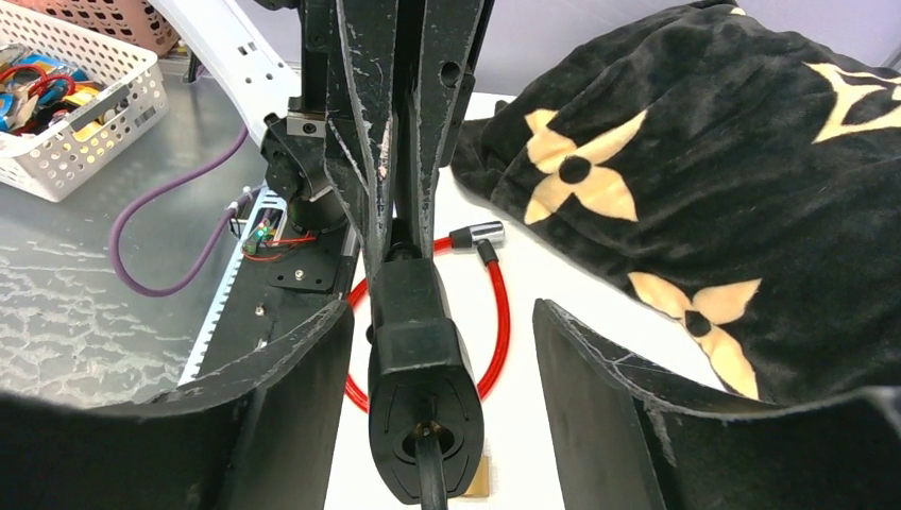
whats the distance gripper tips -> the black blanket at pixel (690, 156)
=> 35.2 centimeters
